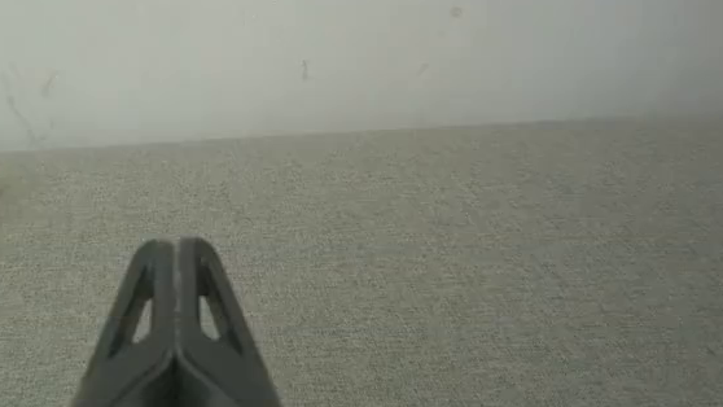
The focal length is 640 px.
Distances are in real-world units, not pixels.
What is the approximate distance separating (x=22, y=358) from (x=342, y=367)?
0.135 metres

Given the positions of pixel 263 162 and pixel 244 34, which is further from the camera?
pixel 244 34

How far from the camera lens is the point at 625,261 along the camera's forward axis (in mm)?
359

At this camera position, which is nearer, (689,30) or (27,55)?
(27,55)

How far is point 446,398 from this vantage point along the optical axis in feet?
0.888

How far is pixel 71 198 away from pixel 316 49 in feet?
0.891

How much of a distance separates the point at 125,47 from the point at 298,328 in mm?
336

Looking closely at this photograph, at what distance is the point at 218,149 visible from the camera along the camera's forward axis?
1.399ft

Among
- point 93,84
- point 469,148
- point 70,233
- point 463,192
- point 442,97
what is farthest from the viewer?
point 442,97

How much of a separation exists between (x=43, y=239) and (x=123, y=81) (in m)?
0.246

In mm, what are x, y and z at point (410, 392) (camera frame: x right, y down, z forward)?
(18, 74, 271)

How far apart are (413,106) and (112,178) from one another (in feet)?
1.025

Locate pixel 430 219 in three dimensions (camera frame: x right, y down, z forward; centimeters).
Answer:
(3.5, 0.9, 37.0)

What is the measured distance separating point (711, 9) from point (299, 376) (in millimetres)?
535

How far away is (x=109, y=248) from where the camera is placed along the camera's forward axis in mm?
320

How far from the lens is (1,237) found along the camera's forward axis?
32.1 cm

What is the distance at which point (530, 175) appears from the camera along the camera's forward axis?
42.4 cm

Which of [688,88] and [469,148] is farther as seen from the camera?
[688,88]

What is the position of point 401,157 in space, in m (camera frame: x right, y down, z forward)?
(0.024, -0.029, 0.432)

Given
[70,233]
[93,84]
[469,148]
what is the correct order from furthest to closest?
1. [93,84]
2. [469,148]
3. [70,233]

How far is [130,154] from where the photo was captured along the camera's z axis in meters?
0.412

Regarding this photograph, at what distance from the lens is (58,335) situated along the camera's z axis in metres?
0.268

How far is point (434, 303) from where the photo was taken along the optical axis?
314mm
